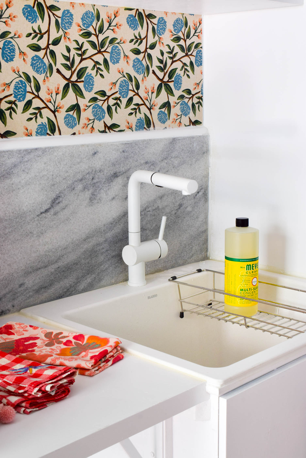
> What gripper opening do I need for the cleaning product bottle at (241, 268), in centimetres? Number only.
8.2
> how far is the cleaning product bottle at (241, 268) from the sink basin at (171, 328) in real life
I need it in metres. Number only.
0.258
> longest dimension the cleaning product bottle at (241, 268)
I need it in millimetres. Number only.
248
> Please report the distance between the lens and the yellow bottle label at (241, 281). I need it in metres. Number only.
1.984
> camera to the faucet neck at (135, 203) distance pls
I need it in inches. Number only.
78.8
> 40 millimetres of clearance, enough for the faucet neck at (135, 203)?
yes
